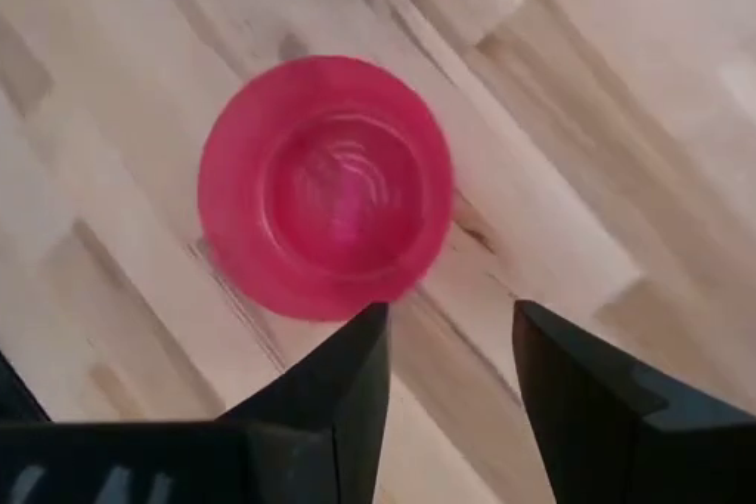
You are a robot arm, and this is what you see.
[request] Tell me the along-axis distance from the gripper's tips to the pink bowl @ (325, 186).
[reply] roughly 155 millimeters
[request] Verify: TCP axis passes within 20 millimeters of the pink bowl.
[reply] nope
